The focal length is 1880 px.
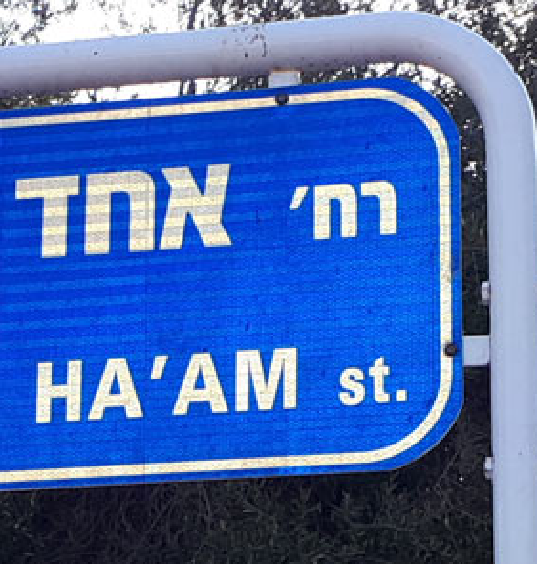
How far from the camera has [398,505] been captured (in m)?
10.9

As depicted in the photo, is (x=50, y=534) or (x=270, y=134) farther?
(x=50, y=534)

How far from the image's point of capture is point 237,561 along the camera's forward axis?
10517 millimetres

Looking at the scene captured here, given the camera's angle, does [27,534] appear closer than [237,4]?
Yes

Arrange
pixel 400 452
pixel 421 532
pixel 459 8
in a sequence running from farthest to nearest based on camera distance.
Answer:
1. pixel 459 8
2. pixel 421 532
3. pixel 400 452

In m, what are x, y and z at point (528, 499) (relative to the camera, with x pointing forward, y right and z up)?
(2.90, 0.40, -0.33)

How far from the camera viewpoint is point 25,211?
10.6 ft

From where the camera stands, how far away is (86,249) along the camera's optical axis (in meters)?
3.18

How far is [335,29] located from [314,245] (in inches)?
18.1

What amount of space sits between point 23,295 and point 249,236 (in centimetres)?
40

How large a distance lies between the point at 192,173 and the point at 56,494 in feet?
28.3

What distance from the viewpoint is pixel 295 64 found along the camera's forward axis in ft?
10.8

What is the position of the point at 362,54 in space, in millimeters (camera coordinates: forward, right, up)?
(3351, 162, 397)

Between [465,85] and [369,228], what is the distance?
36 cm

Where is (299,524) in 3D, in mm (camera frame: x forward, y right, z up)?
(10723, 177, -1387)

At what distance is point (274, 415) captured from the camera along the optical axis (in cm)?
300

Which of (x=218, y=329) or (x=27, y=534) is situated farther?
(x=27, y=534)

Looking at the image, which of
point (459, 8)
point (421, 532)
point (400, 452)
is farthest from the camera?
point (459, 8)

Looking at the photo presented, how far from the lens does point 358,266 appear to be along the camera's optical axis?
3.06 m

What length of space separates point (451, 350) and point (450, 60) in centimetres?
57

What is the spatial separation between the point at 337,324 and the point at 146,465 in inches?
15.1

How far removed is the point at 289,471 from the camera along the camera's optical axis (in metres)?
3.00

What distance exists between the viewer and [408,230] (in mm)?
3052
